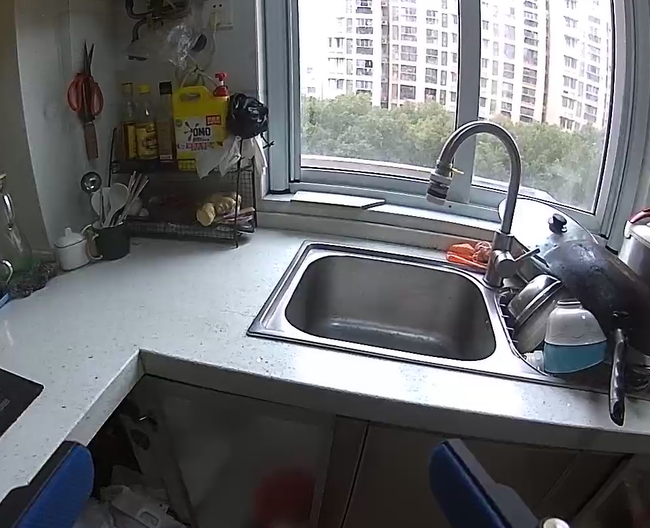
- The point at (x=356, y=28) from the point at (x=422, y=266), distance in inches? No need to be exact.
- 23 inches
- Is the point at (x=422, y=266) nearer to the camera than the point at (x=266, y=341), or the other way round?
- The point at (x=266, y=341)
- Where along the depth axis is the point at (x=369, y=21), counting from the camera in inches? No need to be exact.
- 33 inches
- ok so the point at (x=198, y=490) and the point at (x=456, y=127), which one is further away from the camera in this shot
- The point at (x=456, y=127)
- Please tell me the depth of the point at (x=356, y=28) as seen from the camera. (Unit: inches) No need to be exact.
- 34 inches
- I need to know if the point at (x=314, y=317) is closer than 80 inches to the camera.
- Yes
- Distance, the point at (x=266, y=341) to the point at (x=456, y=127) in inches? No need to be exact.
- 28 inches
